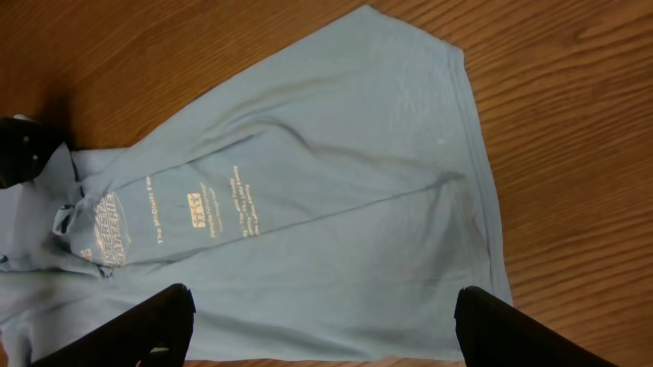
the T-shirt at (300, 200) from gripper fingertips (millimetres): 264
